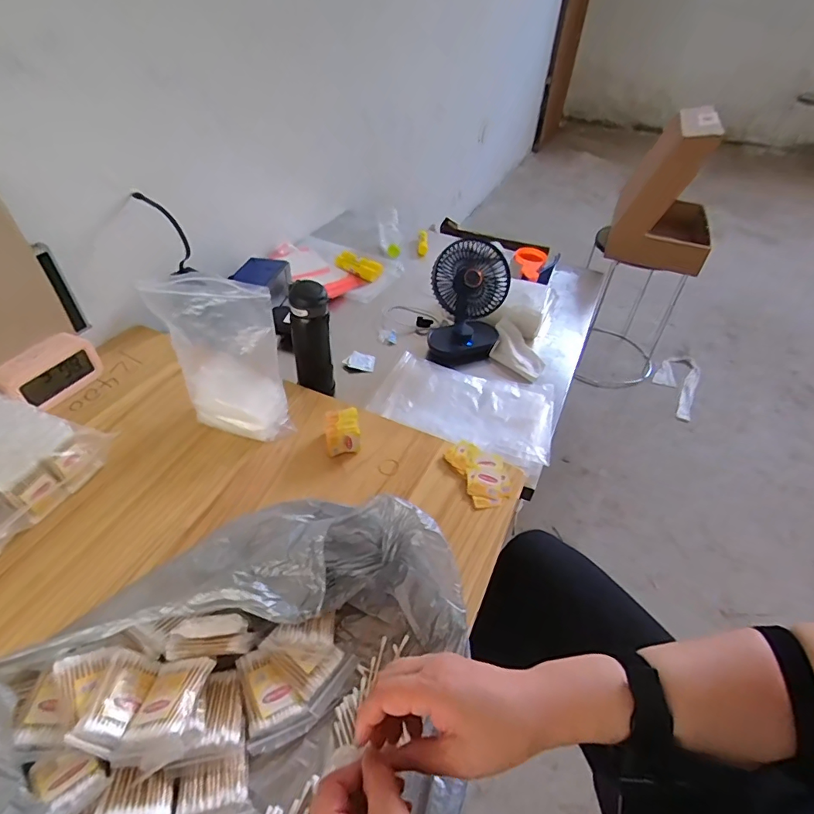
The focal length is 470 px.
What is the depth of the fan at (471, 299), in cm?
94.1
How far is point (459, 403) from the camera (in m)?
0.844
